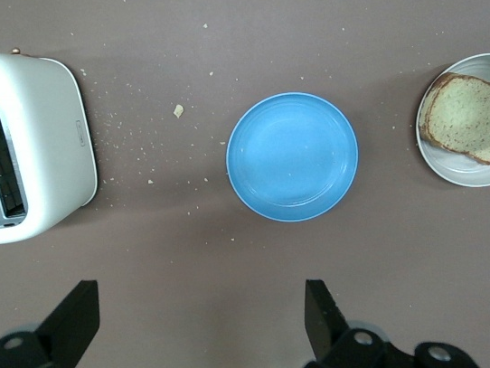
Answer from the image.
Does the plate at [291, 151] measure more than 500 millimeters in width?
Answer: no
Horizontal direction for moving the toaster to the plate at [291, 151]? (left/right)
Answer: right
